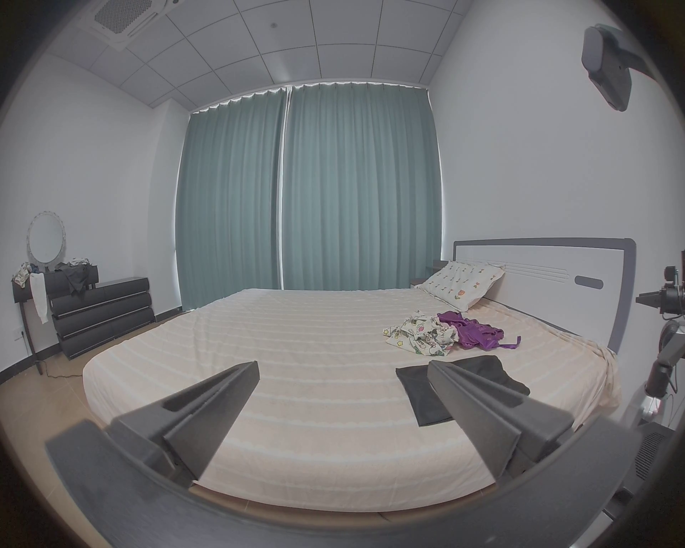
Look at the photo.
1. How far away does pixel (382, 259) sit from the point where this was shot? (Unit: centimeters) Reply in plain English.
The depth of pixel (382, 259) is 194.7cm.
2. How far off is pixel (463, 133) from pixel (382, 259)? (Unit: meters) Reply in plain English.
Between pixel (382, 259) and pixel (463, 133), the distance is 1.491m.
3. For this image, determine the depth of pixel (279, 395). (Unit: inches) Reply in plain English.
Pixel (279, 395) has a depth from the camera of 16.3in.
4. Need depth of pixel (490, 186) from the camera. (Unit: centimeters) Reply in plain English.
The camera is separated from pixel (490, 186) by 105.7cm.
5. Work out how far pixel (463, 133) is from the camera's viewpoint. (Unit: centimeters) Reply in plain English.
Pixel (463, 133) lies at roughly 123.3cm from the camera.
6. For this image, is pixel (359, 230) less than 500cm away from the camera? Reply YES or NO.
YES.
